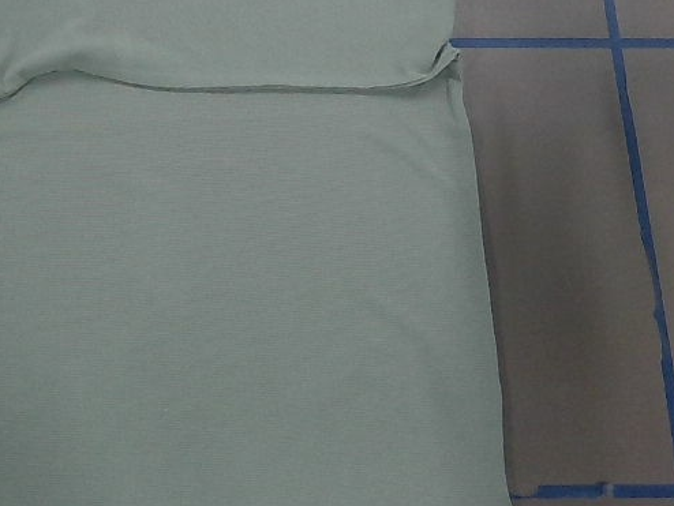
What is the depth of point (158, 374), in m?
0.787
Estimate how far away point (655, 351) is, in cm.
79.7
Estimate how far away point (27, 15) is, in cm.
90.0
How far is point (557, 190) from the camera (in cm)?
85.3
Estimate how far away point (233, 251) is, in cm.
82.5
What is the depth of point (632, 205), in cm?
84.9
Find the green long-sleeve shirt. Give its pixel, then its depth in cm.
(168, 214), 83.5 cm
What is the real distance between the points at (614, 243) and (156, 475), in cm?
43.8
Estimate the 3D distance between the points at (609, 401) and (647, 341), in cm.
6.1
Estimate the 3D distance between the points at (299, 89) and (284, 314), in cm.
21.1
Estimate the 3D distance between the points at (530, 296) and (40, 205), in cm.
43.2
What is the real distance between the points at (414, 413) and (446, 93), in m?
0.290
